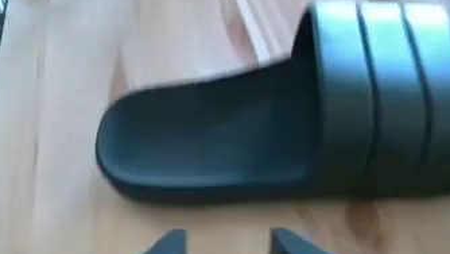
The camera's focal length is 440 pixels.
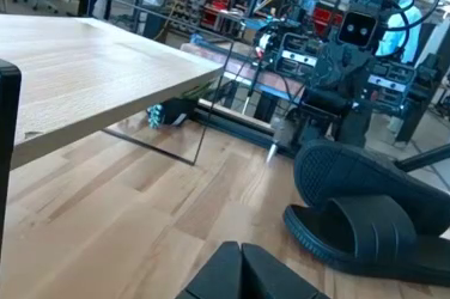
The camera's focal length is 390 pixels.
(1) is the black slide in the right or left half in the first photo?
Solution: Right
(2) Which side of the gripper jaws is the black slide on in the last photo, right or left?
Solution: Right
